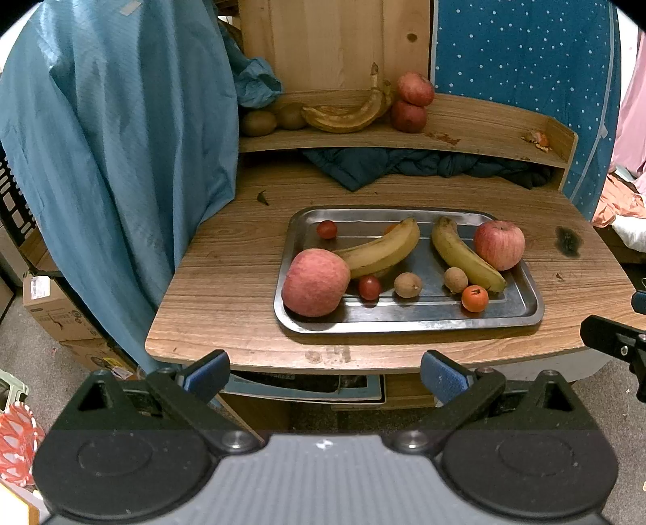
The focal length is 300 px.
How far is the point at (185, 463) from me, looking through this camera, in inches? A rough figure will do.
Maybe 2in.
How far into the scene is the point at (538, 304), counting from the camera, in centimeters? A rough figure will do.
It's roughly 28cm from the lens.
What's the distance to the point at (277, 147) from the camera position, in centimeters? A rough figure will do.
47cm, roughly.
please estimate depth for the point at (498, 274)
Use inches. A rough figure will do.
Its depth is about 12in.
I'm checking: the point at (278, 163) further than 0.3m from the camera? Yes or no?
yes
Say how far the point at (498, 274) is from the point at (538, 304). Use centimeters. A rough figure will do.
It comes to 6cm.
